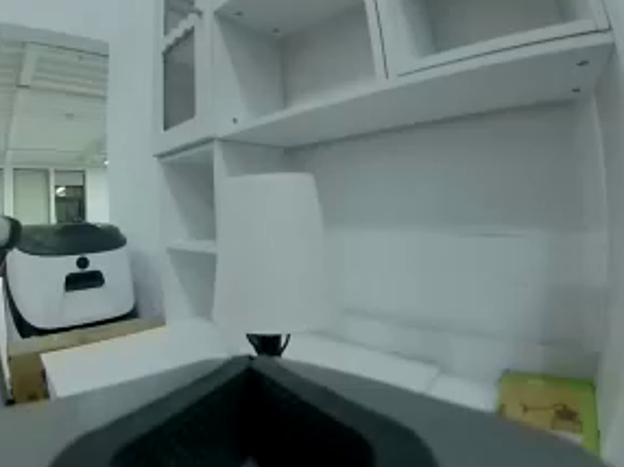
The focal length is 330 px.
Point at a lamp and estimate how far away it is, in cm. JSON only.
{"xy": [269, 258], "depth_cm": 34.8}
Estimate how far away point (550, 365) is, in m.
0.436
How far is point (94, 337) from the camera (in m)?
0.913
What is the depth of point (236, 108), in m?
0.756
